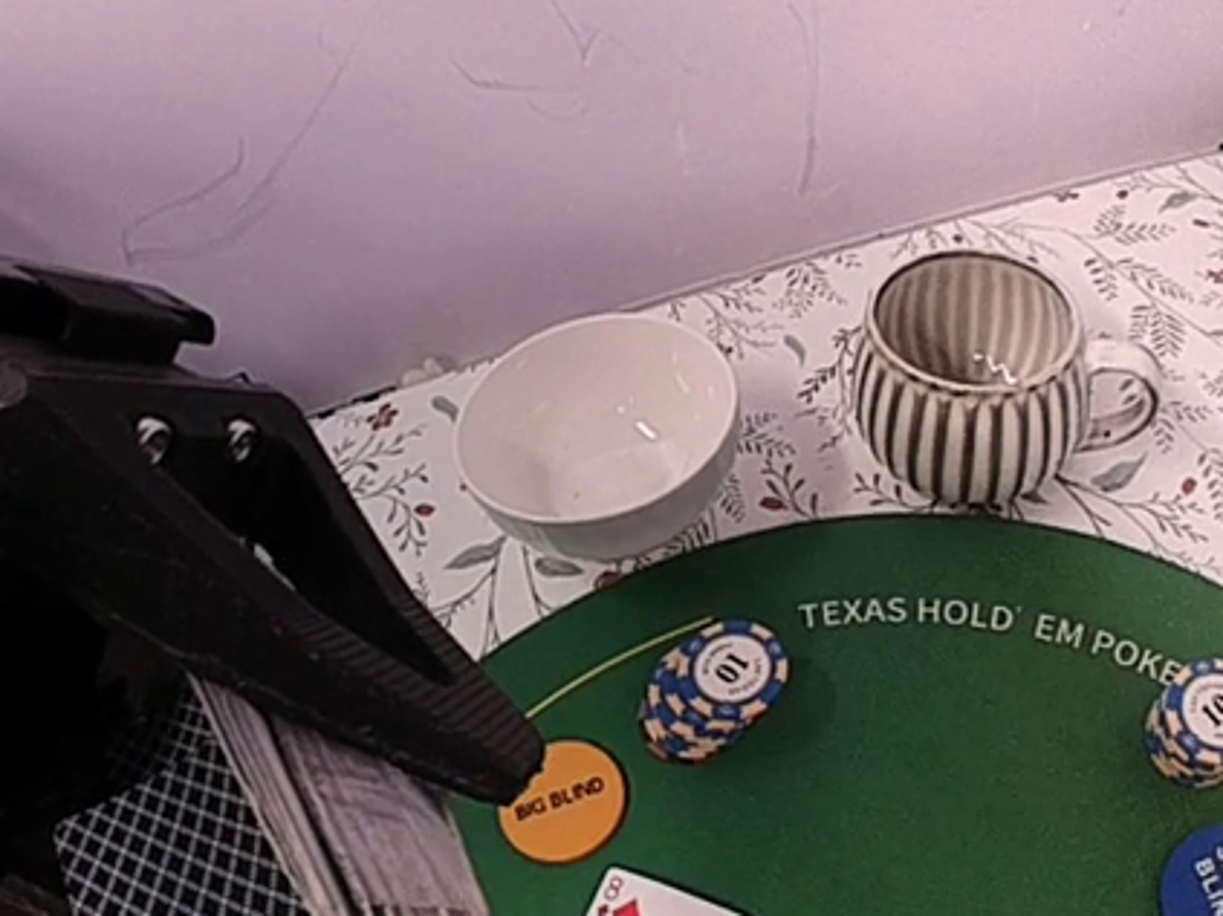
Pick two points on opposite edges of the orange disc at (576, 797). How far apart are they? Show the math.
Real size ≈ 5.0 cm
Endpoints: (532, 860), (609, 752)
Size in the image = sqrt((609 - 532)^2 + (860 - 752)^2) = 133 px
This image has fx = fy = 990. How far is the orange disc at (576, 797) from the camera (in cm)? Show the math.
Depth = focal length * real size / size in the image = 990 * 5.0 / 133 = 37.2 cm
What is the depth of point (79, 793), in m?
0.14
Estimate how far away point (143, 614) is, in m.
0.11
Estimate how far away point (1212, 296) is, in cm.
39.1
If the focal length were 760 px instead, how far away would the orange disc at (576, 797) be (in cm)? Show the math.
Depth = focal length * real size / size in the image = 760 * 5.0 / 133 = 28.6 cm
